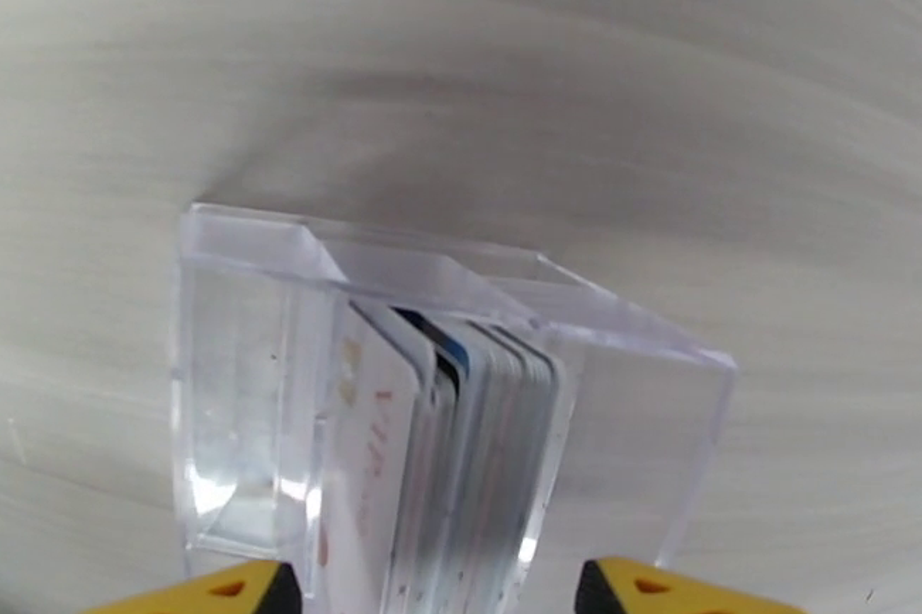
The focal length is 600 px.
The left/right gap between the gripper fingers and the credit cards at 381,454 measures 1.3 cm to the left.
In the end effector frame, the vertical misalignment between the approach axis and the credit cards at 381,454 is 1.9 cm up.
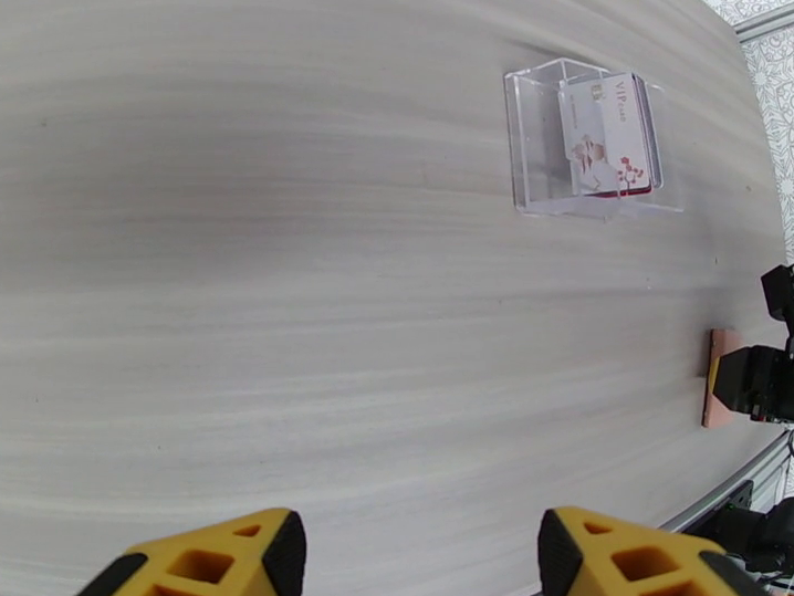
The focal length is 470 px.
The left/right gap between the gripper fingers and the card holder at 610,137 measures 14.3 cm to the right.
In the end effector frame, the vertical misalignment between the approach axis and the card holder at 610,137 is 6.3 cm up.
